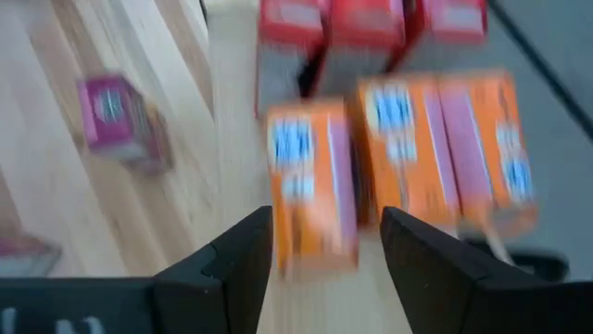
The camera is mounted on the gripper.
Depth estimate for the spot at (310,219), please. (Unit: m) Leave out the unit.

0.120

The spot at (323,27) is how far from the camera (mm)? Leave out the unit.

161

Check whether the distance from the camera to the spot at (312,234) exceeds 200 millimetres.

Nope.

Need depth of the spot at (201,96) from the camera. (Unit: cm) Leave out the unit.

42.1

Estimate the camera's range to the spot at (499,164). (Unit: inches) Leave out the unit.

5.3

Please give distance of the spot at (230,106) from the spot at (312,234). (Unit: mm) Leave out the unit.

176

